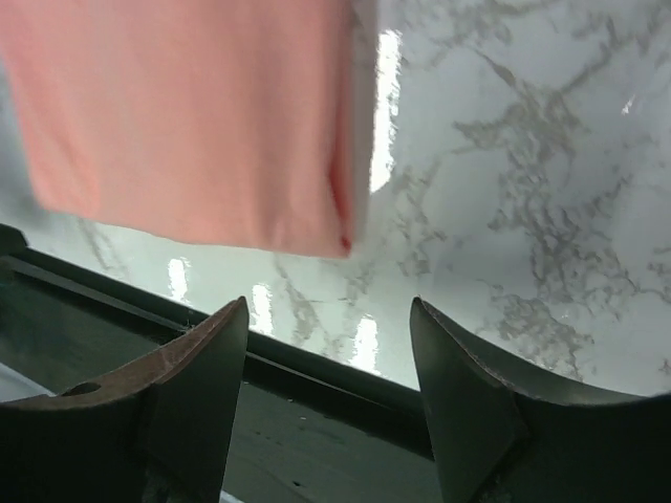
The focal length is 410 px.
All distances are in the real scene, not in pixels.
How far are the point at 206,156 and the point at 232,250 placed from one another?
49 millimetres

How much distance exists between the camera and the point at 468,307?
0.495 ft

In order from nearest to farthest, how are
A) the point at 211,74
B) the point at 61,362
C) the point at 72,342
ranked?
1. the point at 211,74
2. the point at 72,342
3. the point at 61,362

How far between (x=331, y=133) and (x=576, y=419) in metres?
0.116

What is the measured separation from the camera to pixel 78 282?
0.282 meters

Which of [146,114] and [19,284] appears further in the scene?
[19,284]

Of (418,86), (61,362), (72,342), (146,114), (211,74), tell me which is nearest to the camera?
(418,86)

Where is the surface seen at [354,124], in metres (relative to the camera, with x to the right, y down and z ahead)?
(0.007, -0.045, 0.143)

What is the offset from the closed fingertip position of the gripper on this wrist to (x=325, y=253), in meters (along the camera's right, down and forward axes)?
(-0.001, -0.020, 0.016)

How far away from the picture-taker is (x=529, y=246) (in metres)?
0.132

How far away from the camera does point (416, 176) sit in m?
0.140

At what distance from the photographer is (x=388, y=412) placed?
197mm

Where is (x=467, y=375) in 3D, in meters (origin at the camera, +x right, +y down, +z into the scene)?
(0.028, 0.026, 0.087)

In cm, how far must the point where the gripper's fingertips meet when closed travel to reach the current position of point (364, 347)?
4.2

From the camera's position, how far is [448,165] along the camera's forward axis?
0.438ft

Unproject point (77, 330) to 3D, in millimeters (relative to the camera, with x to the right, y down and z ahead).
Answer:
(-190, 58, 300)

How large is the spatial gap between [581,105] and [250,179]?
0.112 m

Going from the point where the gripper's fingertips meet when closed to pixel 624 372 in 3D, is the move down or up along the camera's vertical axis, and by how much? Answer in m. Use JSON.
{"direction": "down", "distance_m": 0.019}

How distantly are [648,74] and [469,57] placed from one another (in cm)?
4.5

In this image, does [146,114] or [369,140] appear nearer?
[369,140]

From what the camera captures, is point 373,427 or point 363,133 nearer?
point 363,133

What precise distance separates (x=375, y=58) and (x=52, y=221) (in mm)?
237

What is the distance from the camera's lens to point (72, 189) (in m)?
0.212

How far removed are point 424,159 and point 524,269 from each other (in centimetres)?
5.0

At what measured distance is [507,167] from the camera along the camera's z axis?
0.126m

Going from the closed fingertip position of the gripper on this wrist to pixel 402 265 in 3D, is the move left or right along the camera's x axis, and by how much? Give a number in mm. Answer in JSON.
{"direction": "right", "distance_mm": 28}

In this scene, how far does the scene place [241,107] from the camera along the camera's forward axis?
14.9 centimetres
